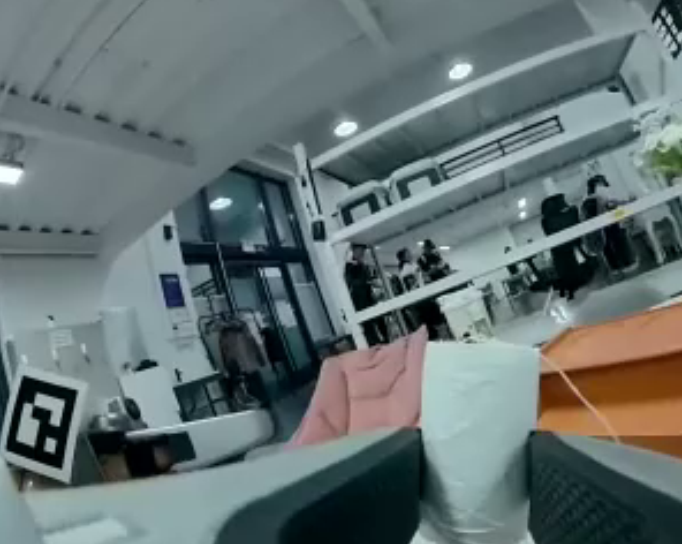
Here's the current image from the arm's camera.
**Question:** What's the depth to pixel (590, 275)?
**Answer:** roughly 2.39 m

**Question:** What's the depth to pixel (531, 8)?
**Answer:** roughly 1.78 m

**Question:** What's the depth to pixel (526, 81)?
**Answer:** roughly 1.48 m

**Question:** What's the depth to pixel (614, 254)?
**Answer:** roughly 3.42 m

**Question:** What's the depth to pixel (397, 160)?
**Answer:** roughly 2.15 m

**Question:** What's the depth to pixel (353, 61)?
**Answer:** roughly 2.38 m

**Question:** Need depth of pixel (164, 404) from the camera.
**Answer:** roughly 3.69 m

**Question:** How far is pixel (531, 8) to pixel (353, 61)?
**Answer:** roughly 1.32 m

